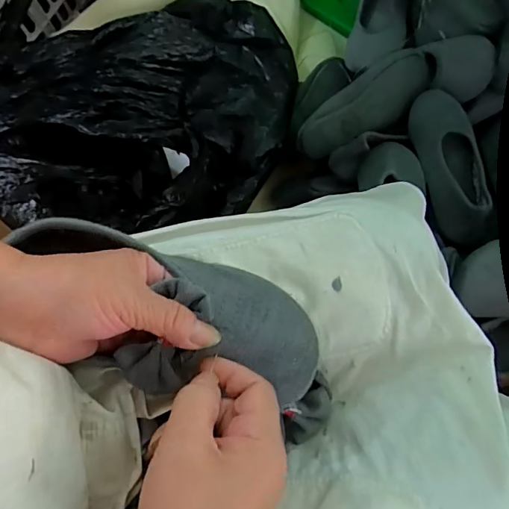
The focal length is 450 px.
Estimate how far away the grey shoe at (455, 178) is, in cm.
66.9
